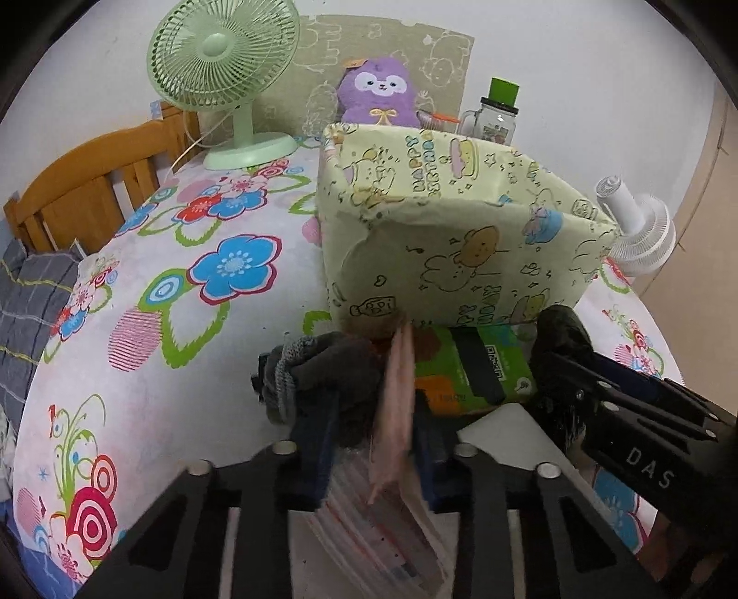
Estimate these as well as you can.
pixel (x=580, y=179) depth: 0.579 m
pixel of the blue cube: not in the image
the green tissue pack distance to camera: 0.144 m
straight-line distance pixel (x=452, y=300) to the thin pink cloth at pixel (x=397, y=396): 0.070 m
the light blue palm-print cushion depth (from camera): not visible
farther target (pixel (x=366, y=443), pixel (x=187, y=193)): pixel (x=187, y=193)
